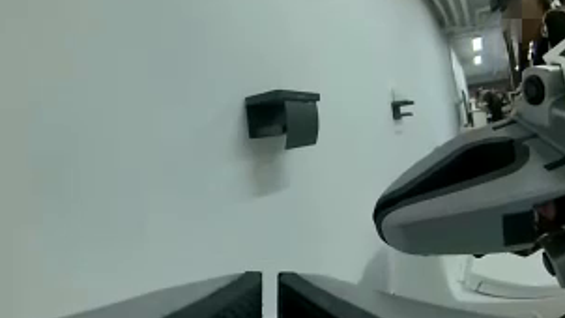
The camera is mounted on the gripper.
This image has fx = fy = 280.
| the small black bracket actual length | 0.177 m |
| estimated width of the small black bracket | 0.102 m |
